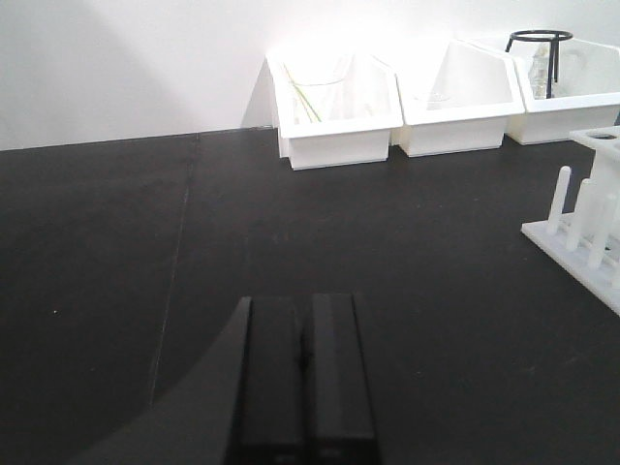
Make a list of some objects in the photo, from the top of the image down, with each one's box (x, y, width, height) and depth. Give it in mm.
black wire ring stand: [505, 29, 69, 70]; 729 mm
white plastic bin: [469, 33, 151, 111]; 688 mm
white plastic bin: [377, 40, 147, 117]; 757 mm
clear plastic bottle: [528, 43, 21, 57]; 681 mm
white plastic bin: [267, 49, 135, 121]; 781 mm
clear plastic cup: [283, 54, 70, 70]; 776 mm

